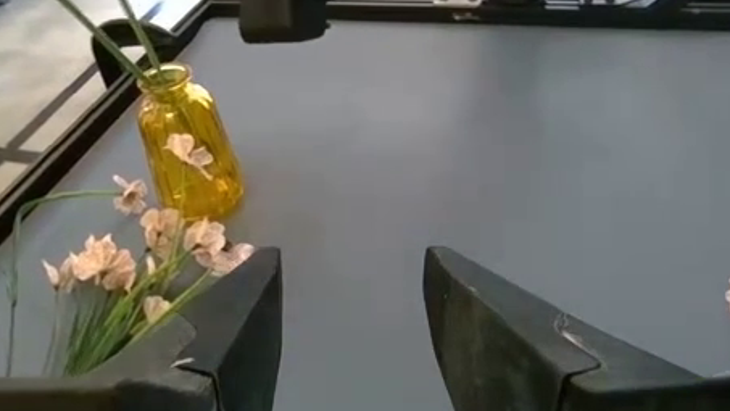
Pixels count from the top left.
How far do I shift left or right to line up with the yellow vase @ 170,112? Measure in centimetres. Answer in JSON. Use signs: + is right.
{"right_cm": -10.1}
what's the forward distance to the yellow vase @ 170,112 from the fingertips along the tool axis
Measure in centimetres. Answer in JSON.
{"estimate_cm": 24.5}
